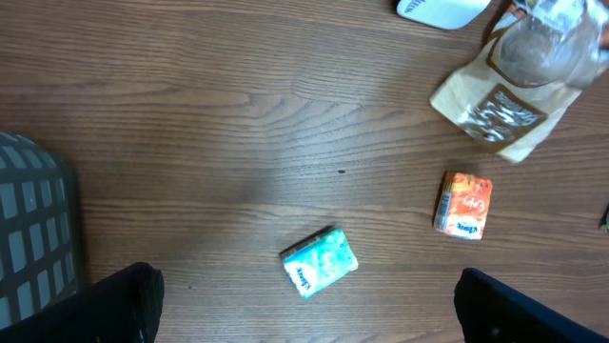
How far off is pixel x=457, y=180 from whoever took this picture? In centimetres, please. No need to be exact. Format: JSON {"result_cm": 37}
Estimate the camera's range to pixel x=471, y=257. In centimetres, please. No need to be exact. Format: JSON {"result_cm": 41}
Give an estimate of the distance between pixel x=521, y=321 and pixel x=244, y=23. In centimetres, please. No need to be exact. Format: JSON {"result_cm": 36}
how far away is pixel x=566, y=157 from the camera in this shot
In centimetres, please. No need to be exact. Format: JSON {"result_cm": 43}
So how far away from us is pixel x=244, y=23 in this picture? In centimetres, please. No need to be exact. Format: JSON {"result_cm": 34}
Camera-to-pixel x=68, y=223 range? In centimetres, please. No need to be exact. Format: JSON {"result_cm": 28}
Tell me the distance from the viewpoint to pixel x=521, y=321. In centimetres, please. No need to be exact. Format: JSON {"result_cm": 7}
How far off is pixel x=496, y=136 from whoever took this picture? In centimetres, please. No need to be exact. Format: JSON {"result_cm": 38}
